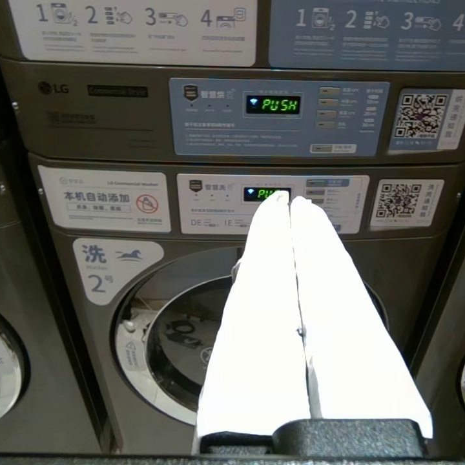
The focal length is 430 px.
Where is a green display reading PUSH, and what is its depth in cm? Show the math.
Location: (263, 104)
Edges: (246, 104), (300, 105)
Apparent size = √((300 - 246)² + (105 - 104)²) = 54 px
True size ≈ 7.0 cm
Distance from the camera = focal length × true size / apparent size = 430 × 7.0 / 54 = 55.7 cm
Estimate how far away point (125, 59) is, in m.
0.517
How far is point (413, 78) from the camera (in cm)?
53.9
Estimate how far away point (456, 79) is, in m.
0.545
